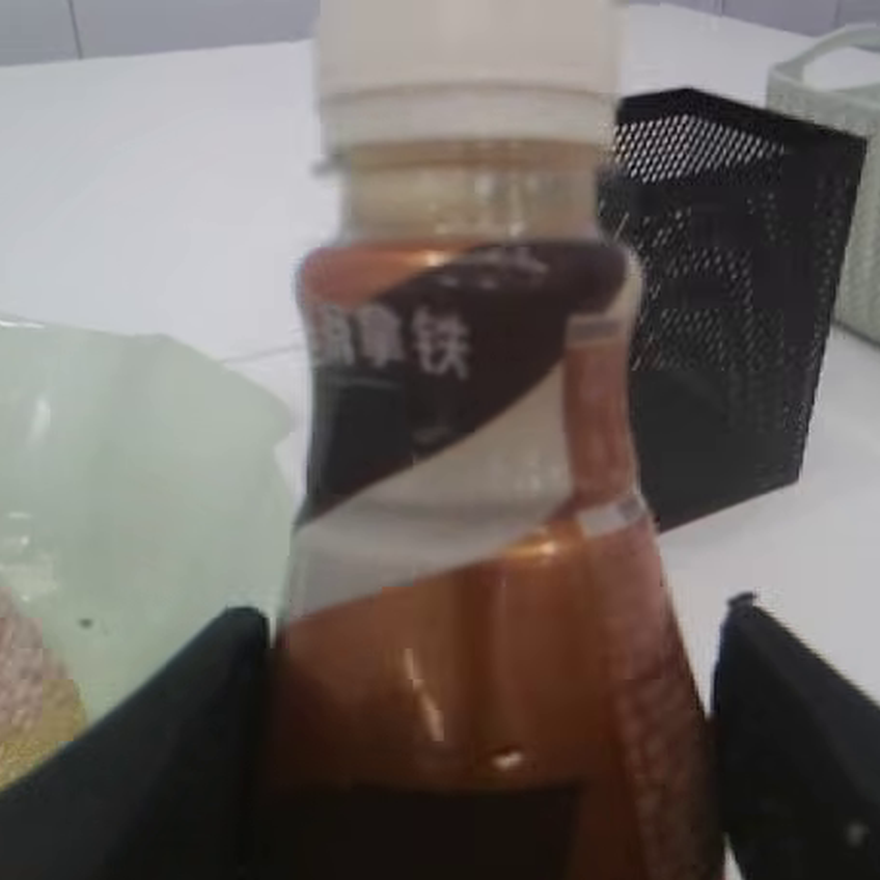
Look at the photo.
alignment move for the coffee near [475, 579]? No need to be exact. Spell it out.
zero centimetres to the left, three centimetres up
